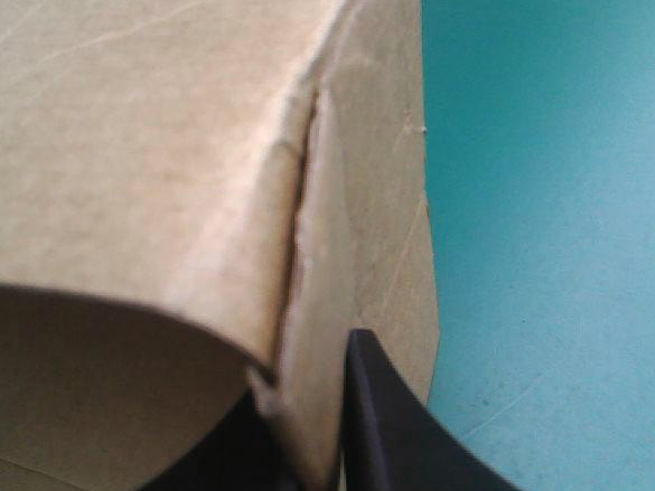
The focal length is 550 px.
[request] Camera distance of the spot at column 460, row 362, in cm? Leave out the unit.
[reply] 23
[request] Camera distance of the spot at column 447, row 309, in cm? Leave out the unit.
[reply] 25
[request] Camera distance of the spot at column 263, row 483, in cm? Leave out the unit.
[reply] 7
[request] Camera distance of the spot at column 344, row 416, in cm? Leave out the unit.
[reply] 10
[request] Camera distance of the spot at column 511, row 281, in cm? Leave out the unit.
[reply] 25
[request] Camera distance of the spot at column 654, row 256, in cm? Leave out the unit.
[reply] 24
